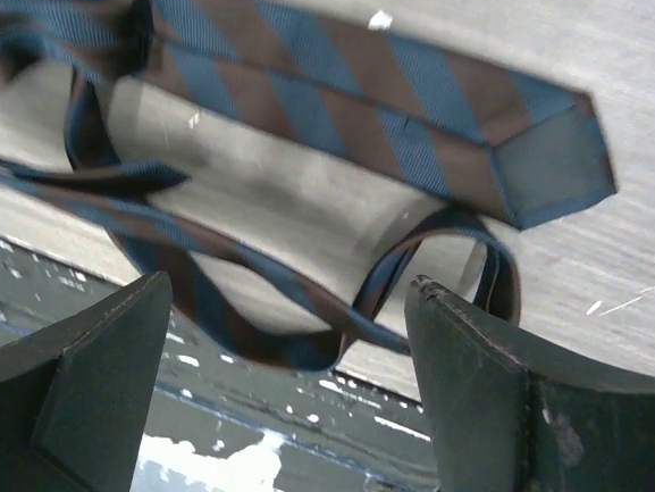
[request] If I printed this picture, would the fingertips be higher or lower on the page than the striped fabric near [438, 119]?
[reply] lower
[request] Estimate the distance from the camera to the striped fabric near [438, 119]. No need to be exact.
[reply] roughly 9 in
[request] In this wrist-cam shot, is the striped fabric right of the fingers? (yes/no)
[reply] yes
